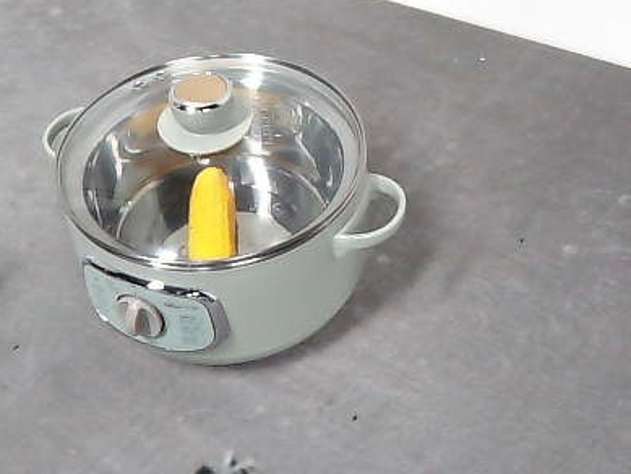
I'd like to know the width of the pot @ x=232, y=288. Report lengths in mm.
227 millimetres.
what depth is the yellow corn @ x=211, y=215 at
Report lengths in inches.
23.6 inches.
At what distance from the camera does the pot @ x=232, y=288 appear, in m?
0.506 metres.
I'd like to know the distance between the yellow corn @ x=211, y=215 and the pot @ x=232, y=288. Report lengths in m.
0.116 metres.
